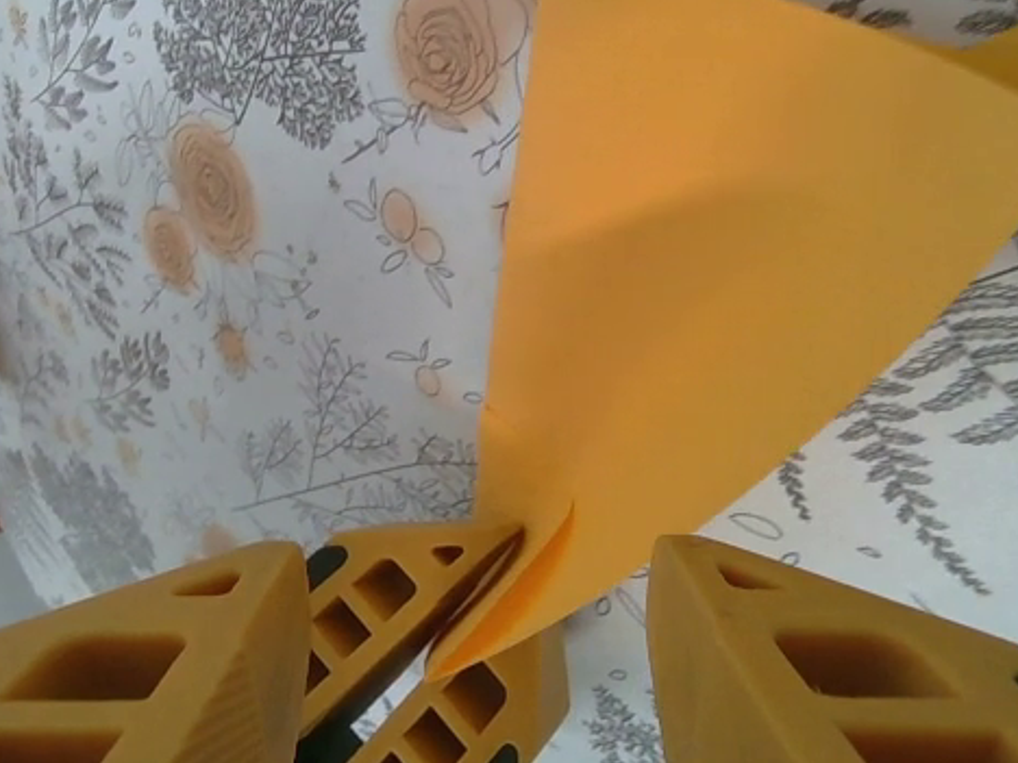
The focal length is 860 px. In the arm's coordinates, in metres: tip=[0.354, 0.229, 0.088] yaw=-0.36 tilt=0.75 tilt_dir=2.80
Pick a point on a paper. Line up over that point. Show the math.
Paper: at (764, 185)
Spot straight below the gripper: (758, 346)
Offset right in the picture: about -0.002 m
Offset up in the picture: about 0.026 m
Picture right, in the arm's axes = (cos(yaw), sin(yaw)) = (cos(-0.36), sin(-0.36)) = (0.936, -0.352)
Picture up, in the arm's axes = (-sin(yaw), cos(yaw)) = (0.352, 0.936)
Move = offset right * picture right + offset up * picture up = -0.002 * (0.936, -0.352) + 0.026 * (0.352, 0.936) = (0.007, 0.025) m
New position = tip + move = (0.354, 0.229) + (0.007, 0.025) = (0.361, 0.254) m
Distance to move = sqrt(0.007^2 + 0.025^2) = 0.026 m
Already lined up (within 0.02 m)? 0.026 >= 0.02, so no
